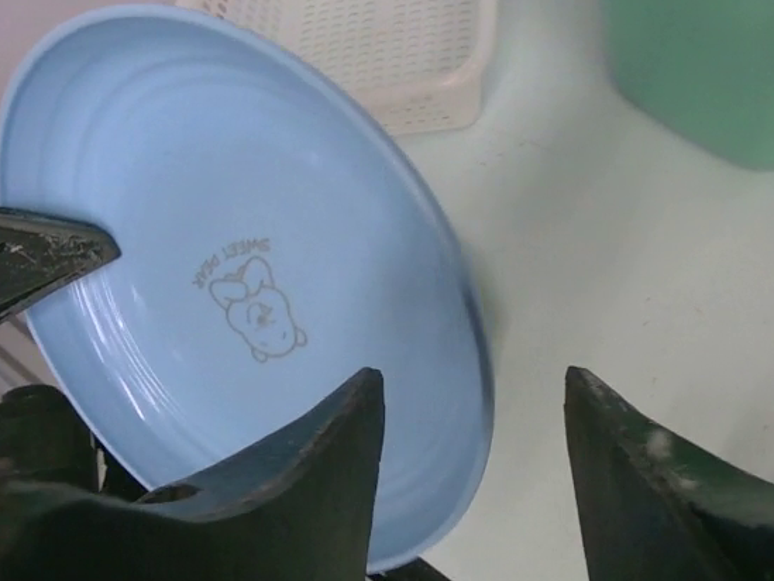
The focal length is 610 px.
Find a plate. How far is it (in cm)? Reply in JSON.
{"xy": [179, 140], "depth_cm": 19.8}
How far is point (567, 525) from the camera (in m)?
0.40
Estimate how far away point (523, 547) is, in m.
0.40
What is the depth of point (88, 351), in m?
0.25
